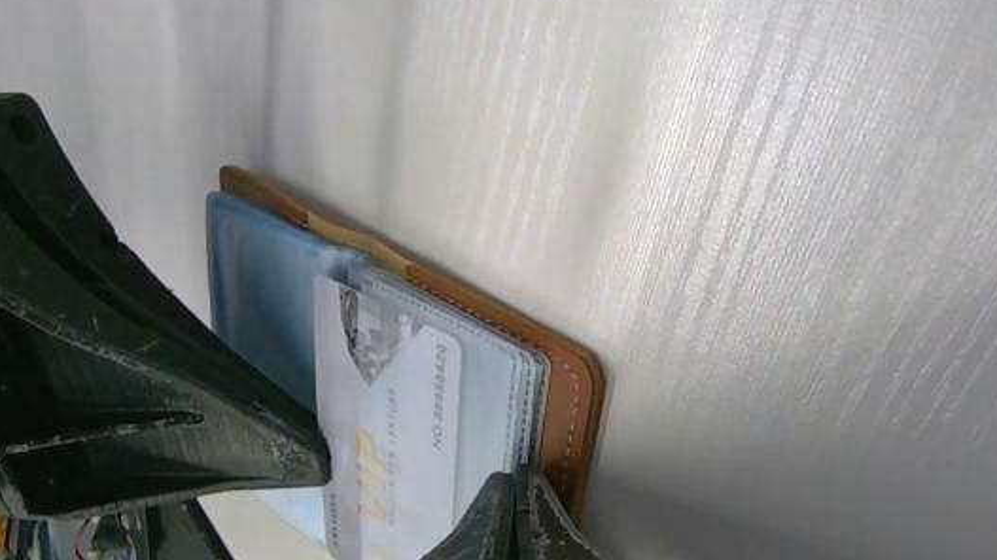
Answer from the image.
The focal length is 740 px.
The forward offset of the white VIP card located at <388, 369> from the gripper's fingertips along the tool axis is 33mm.
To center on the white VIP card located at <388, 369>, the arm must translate left.
